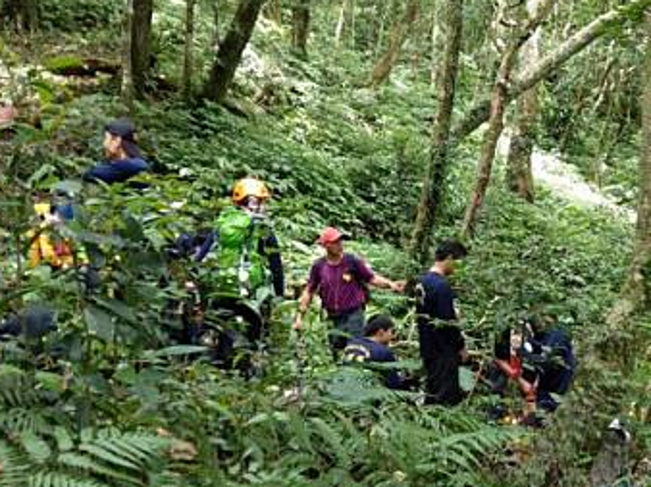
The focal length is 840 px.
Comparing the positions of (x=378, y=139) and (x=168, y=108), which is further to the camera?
(x=378, y=139)

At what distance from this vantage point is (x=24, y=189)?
3.19 meters

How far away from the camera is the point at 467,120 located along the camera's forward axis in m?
12.7

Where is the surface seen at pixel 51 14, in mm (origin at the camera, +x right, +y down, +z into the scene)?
(-4525, -3836, 14714)

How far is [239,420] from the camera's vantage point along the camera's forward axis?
3.25 metres

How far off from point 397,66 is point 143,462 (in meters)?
26.7

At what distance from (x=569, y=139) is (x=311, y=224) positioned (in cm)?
1989

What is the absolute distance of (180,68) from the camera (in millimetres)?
14553

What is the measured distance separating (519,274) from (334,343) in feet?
6.43

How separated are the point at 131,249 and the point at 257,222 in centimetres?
223

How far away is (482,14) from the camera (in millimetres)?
26338

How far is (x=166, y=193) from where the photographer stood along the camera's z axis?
366 cm

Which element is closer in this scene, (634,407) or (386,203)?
(634,407)

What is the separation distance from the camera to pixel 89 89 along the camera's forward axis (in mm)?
12506

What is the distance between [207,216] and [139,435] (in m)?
2.11

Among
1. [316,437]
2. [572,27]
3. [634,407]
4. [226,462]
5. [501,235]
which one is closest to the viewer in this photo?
[226,462]

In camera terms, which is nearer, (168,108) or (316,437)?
(316,437)

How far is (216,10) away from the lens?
14.0 meters

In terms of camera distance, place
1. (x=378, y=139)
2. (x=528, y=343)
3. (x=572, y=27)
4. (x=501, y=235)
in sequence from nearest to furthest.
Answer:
(x=528, y=343)
(x=501, y=235)
(x=378, y=139)
(x=572, y=27)

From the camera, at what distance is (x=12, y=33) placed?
13504mm

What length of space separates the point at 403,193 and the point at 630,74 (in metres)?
19.6

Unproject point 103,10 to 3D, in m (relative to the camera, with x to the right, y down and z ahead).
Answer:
(-3.95, -4.21, 15.75)

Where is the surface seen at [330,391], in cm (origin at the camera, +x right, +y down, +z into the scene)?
(3, 66, 378)
